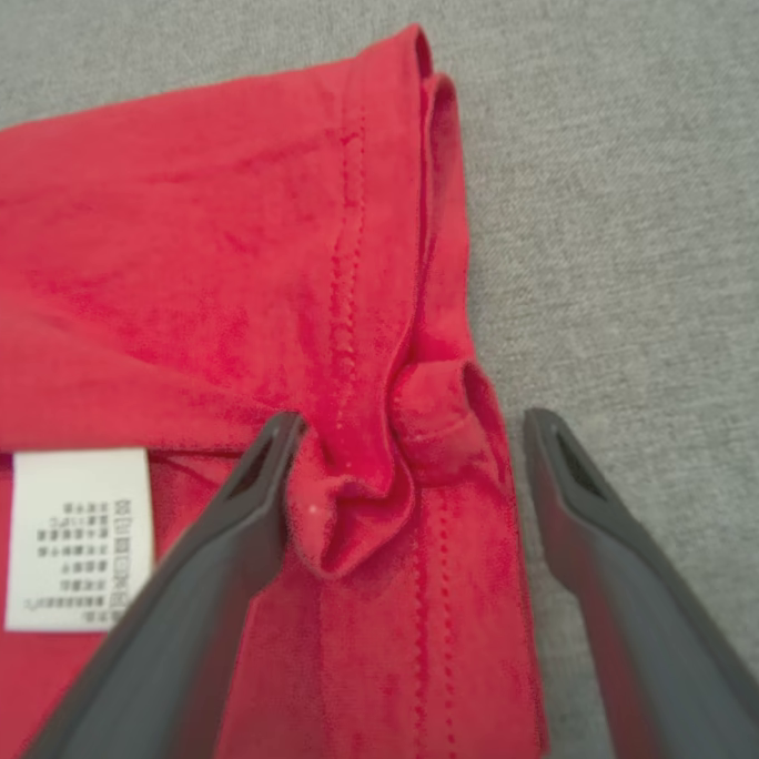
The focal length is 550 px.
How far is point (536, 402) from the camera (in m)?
0.103
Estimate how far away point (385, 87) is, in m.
0.128
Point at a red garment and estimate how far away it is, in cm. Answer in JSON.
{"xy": [152, 270], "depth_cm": 13.1}
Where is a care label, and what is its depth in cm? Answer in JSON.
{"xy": [83, 527], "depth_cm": 10.9}
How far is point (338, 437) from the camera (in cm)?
10.5
